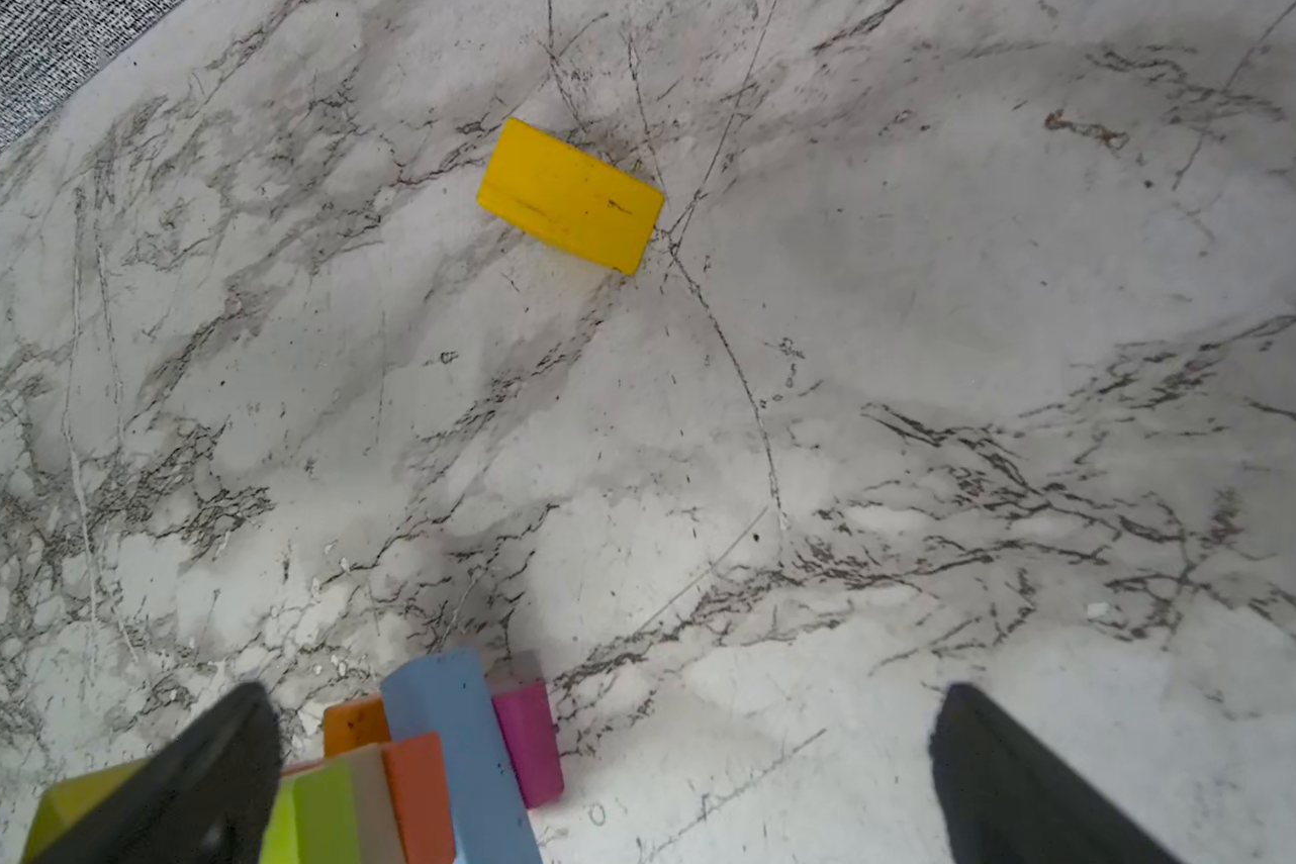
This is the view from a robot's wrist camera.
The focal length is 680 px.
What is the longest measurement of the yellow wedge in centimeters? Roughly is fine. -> 6 centimeters
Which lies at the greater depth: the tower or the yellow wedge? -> the yellow wedge
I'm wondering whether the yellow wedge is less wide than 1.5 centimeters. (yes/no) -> no
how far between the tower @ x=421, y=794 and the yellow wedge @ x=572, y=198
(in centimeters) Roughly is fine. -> 16 centimeters
